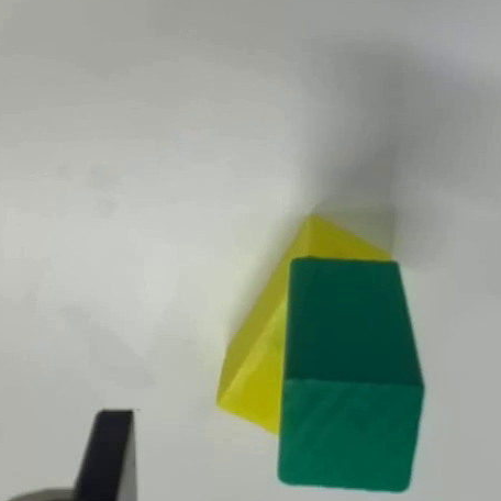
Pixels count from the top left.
[request] If the image were flipped so that left becomes right, which side of the yellow block at x=253, y=369 would the green notched block at x=355, y=391 be on, right or left?
[reply] Left.
[request] A speaker who always confuses left and right asks for 'the right one' of the yellow block at x=253, y=369 and the green notched block at x=355, y=391 in this picture. Which do they actually want, the yellow block at x=253, y=369 or the green notched block at x=355, y=391?
[reply] The yellow block.
